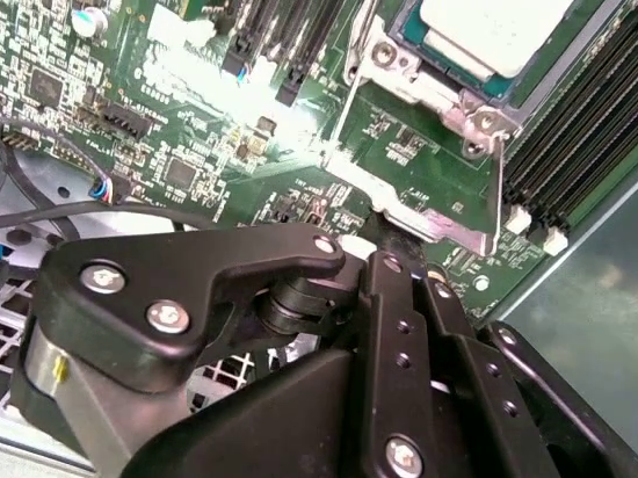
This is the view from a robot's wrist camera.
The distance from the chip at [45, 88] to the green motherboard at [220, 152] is seven centimetres.
